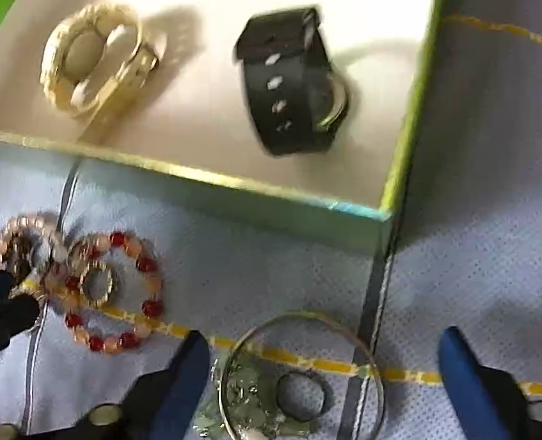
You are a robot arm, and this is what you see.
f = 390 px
Question: How far away does the spot at (148,195) sit from the point where this was shot? Use centimeters. Just the number.
Answer: 15.9

Question: Which is farther away in this picture, the spot at (349,118) or the spot at (18,62)?
Answer: spot at (18,62)

Question: Please tell me the depth of the spot at (86,33) as seen from the camera. Use centimeters. Just the number.
Answer: 17.6

Question: Find out if the spot at (176,157) is farther than 10 cm from the camera
(yes/no)
Answer: yes

Question: Tell me how far into the scene the spot at (278,37) sits, measured from the camera. Use centimeters. Just the number.
Answer: 10.1

Question: If I'm looking through this camera, how far away is the spot at (527,56)? Use centimeters. Just the number.
Answer: 14.1

